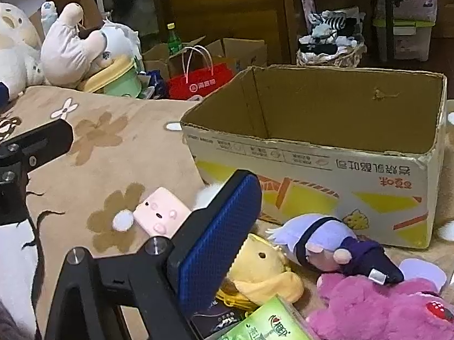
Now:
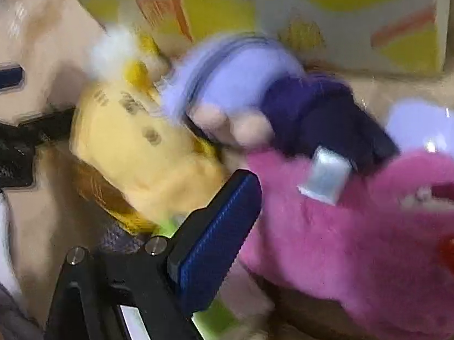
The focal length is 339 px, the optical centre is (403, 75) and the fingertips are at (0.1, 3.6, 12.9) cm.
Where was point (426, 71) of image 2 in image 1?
[420, 245]
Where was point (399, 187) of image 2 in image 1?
[406, 290]
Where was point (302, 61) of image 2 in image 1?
[355, 233]
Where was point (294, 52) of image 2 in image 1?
[351, 228]
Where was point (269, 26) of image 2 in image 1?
[340, 213]
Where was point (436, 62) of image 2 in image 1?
[426, 241]
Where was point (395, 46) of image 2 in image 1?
[405, 230]
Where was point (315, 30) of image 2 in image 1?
[365, 220]
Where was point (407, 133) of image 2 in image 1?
[408, 272]
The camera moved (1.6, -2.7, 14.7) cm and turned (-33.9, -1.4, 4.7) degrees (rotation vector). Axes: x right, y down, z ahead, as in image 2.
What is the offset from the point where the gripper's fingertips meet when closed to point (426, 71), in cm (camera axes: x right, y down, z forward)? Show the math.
In image 1: (420, 245)
Lens distortion: too large to triangulate
Estimated depth ≈ 16.2 cm
Right of the camera = (x − centre x) × depth / focal length = (426 − 403) × 16.2 / 339 = 1.1 cm
Down from the camera = (y − centre y) × depth / focal length = (71 − 75) × 16.2 / 339 = -0.2 cm
Offset = (right, down, depth) − fingertips = (1.1, -0.2, 16.2) − (0.1, 3.6, 12.9) = (1.0, -3.8, 3.3) cm
Is that point where the fingertips would close? no
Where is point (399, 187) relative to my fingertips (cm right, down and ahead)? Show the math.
In image 1: (406, 290)
Lens distortion: too large to triangulate
Estimated depth ≈ 11.3 cm
Right of the camera ≈ -0.2 cm
Down from the camera ≈ 3.9 cm
Offset = (right, down, depth) − fingertips = (-0.2, 3.9, 11.3) − (0.1, 3.6, 12.9) = (-0.3, 0.3, -1.6) cm
Is that point where the fingertips would close? yes
